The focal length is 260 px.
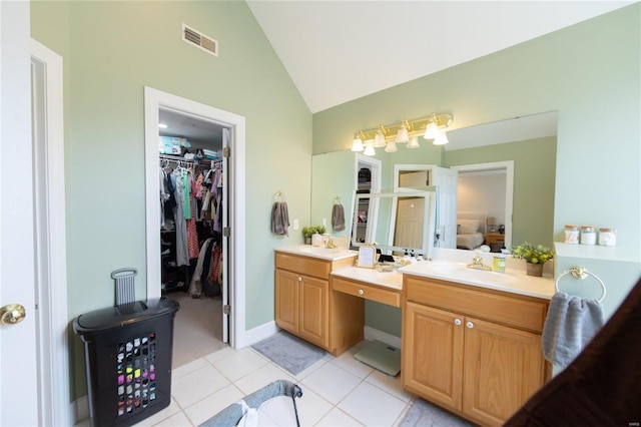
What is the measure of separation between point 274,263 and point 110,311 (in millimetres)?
1445

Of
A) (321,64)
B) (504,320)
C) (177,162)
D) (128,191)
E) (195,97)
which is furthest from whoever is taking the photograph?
(177,162)

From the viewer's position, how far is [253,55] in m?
2.56

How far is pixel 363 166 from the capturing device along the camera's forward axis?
8.95 feet

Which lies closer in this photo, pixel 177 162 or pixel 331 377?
pixel 331 377

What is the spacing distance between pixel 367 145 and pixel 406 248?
1099 mm

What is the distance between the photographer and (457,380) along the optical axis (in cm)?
162

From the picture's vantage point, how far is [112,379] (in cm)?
151

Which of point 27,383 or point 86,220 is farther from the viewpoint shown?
point 86,220

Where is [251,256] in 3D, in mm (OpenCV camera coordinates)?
(-695, 431, 2596)

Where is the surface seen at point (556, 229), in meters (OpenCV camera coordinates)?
(1.56, 0.10, 1.70)

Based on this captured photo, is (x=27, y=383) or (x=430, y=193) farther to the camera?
(x=430, y=193)

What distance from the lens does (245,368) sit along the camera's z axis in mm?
2188

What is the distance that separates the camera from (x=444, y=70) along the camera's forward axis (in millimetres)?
2129

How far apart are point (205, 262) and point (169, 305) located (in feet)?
7.01

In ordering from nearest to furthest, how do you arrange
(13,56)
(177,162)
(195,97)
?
(13,56) → (195,97) → (177,162)

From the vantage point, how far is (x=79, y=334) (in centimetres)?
143

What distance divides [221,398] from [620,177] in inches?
115

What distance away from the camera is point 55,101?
1468 mm

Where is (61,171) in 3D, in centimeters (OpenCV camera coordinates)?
(-152, -24, 150)

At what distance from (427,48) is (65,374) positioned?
3.37 metres

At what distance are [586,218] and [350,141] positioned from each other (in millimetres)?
1981

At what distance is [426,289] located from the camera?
5.67ft
